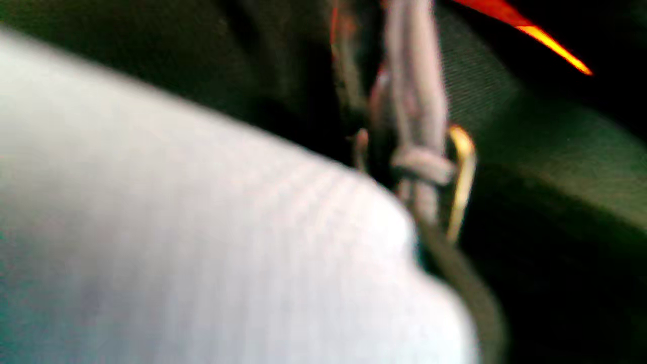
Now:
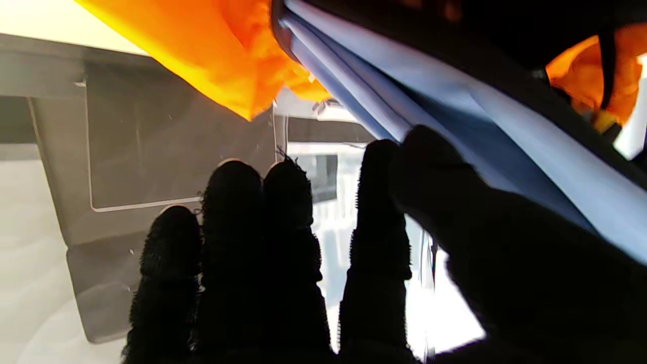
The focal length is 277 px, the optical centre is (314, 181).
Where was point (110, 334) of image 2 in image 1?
out of view
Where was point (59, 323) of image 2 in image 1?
out of view
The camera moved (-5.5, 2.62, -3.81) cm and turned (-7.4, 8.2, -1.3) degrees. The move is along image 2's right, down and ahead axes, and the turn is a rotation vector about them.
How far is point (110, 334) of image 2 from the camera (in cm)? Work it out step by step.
In image 1: out of view, so can't triangulate
Depth by eye ≈ 42.4 cm
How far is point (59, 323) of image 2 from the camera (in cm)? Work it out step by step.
In image 1: out of view, so can't triangulate
Depth by eye ≈ 38.9 cm
